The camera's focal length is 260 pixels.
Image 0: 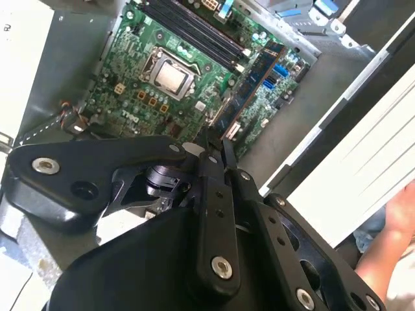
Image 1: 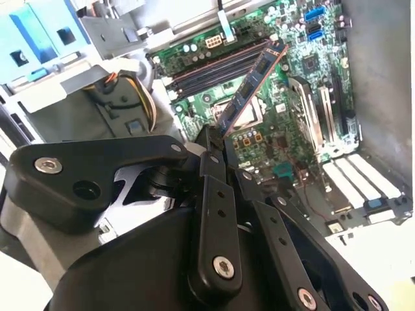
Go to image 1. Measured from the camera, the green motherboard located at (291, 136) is 0.392 m away.
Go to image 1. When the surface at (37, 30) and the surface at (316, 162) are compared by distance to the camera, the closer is the surface at (37, 30).
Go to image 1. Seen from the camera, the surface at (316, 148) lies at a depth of 0.321 m.
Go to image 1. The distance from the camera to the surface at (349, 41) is 0.322 m.
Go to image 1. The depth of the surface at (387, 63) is 0.266 m.
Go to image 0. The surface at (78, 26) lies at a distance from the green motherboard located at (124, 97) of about 0.130 m.
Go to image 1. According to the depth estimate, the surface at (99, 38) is 0.212 m from the camera.
